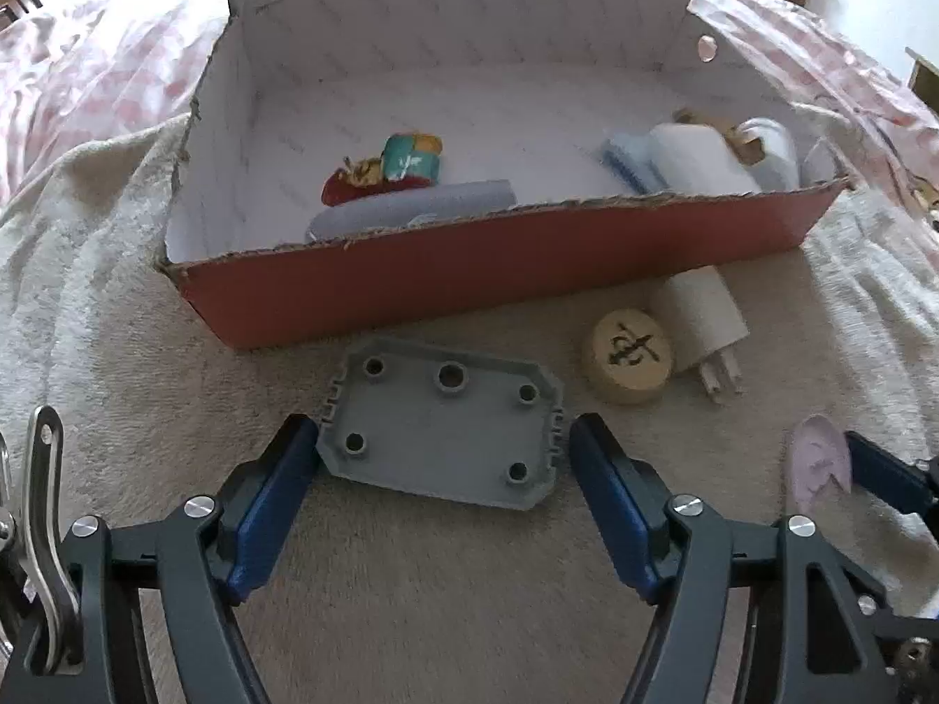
The estimated length of the grey plate is 66 mm.
The camera sees the grey plate at a depth of 117 mm.
